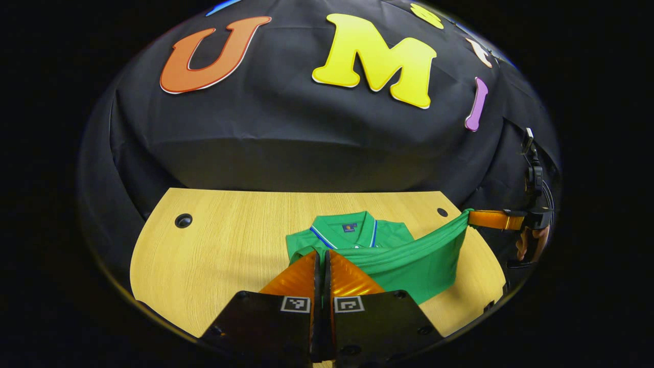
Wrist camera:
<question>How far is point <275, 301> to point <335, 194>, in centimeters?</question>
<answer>It comes to 43.1 cm.</answer>
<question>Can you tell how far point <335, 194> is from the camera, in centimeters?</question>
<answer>Looks like 48.6 cm.</answer>
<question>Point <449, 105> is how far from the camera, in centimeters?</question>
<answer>The camera is 34.5 cm from point <449, 105>.</answer>
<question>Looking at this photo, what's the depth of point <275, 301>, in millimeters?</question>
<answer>It's roughly 61 mm from the lens.</answer>
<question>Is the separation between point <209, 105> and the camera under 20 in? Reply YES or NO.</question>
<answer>YES</answer>
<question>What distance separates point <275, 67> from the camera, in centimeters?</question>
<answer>Close to 25.3 cm.</answer>
